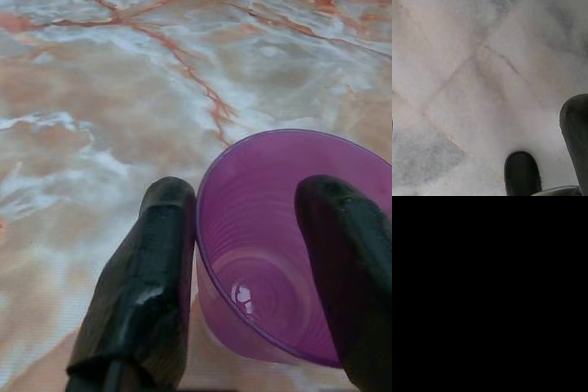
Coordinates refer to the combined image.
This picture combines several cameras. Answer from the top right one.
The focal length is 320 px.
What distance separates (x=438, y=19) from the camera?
0.673 meters

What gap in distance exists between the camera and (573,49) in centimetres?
66.9

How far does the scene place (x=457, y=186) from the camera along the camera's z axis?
25.20 inches

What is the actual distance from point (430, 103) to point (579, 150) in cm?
58.1

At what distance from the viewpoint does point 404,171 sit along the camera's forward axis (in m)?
0.644

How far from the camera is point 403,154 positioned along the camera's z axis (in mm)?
647

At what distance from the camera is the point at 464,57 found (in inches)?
26.21

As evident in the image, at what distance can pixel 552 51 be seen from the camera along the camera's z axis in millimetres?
668

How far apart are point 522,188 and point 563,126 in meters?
0.517

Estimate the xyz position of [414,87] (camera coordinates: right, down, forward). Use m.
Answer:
(-0.162, -0.023, 0.660)

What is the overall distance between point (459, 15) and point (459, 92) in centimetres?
16.7

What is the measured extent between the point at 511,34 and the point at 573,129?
1.939ft

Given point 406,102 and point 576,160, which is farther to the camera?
point 406,102

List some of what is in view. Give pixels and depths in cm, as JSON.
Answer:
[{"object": "pale marble floor", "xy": [462, 70], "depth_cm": 66.3}]

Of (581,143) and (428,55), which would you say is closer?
(581,143)

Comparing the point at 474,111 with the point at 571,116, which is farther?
the point at 474,111

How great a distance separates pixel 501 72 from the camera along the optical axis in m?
0.663

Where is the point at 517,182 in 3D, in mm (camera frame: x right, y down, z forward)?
(52, 162, 608)
